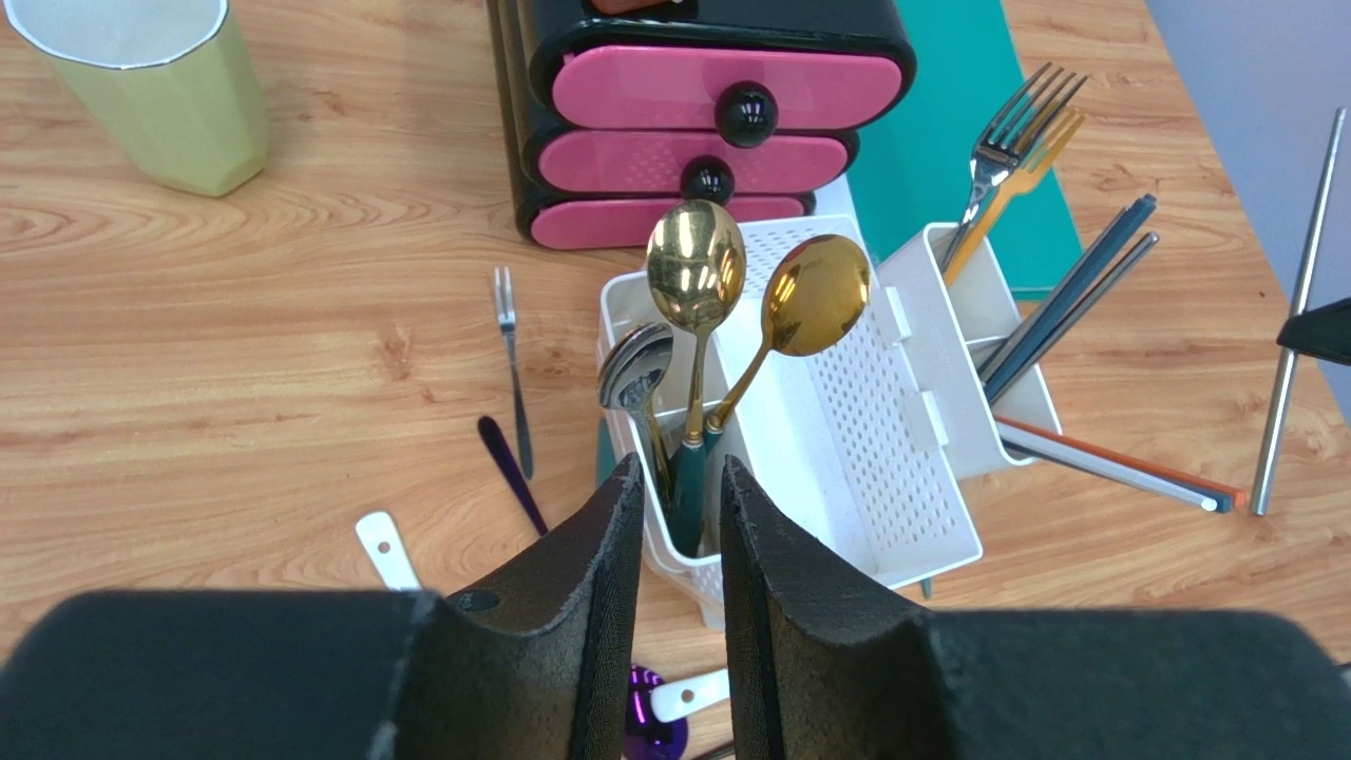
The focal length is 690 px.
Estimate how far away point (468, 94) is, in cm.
47.1
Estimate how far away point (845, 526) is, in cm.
43.3
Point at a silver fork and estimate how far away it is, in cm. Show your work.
Location: (499, 270)
Opposite edges: (500, 266), (524, 476)
Apparent span = √((524 - 500)² + (476 - 266)²) = 211 px
Real span ≈ 13.3 cm
Depth = focal length × real span / apparent span = 690 × 13.3 / 211 = 43.5 cm
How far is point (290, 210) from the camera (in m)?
0.408
